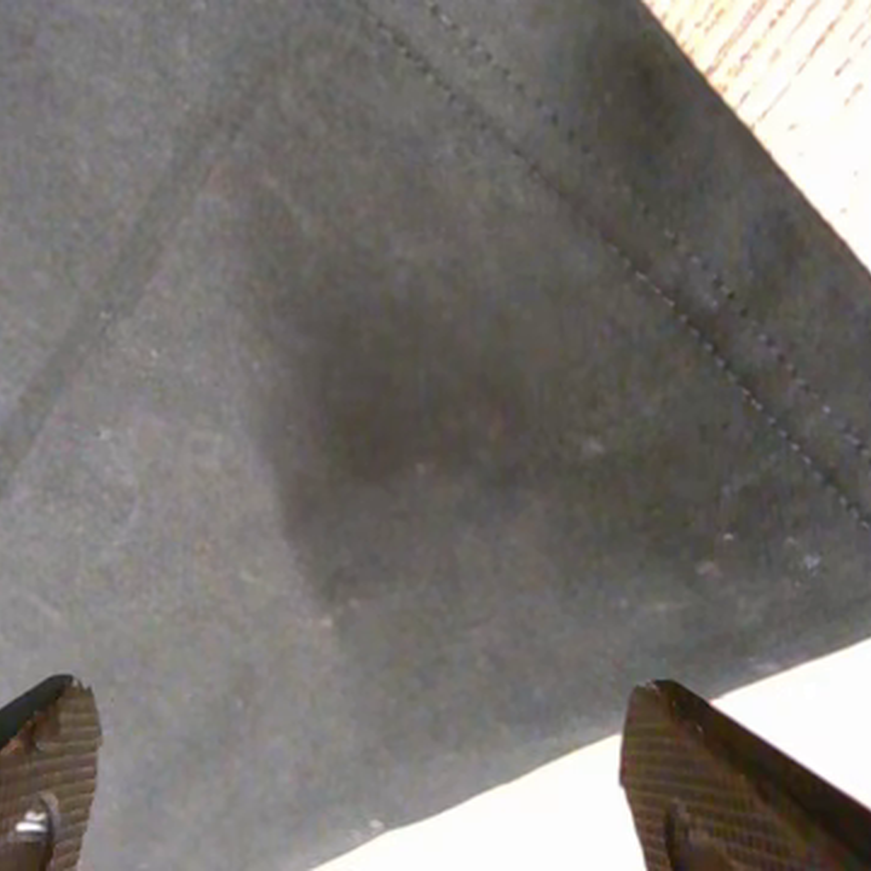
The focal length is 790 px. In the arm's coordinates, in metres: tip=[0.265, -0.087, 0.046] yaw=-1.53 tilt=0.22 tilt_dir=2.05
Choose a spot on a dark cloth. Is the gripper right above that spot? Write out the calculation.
Dark cloth: at (197, 315)
Spot straight below the gripper: (421, 473)
Offset right in the picture ≈ -0.042 m
Offset up in the picture ≈ 0.027 m
Picture right, in the arm's axes = (cos(yaw), sin(yaw)) = (cos(-1.53), sin(-1.53)) = (0.041, -0.999)
Picture up, in the arm's axes = (-sin(yaw), cos(yaw)) = (0.999, 0.041)
Move = offset right × picture right + offset up × picture up = -0.042 × (0.041, -0.999) + 0.027 × (0.999, 0.041) = (0.025, 0.043) m
Target = tip + move = (0.265, -0.087) + (0.025, 0.043) = (0.290, -0.044) m
Distance to move = √(0.025² + 0.043²) = 0.050 m
Lined up (within 0.02 m)? 0.050 ≥ 0.02, so no
